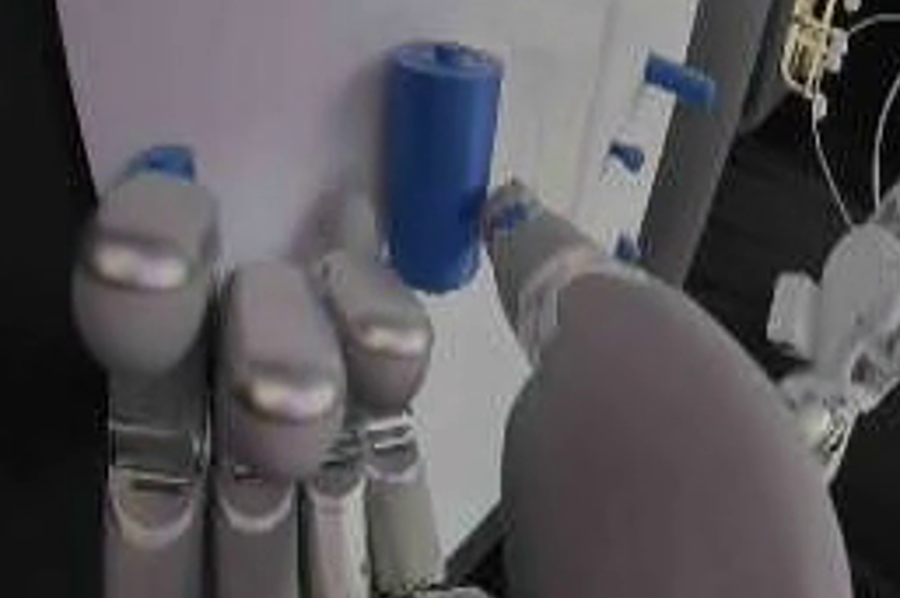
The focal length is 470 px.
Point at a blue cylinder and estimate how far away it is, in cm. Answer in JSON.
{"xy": [442, 99], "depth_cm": 12.0}
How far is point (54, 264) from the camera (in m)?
0.09
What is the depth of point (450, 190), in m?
0.13
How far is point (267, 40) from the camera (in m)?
0.10
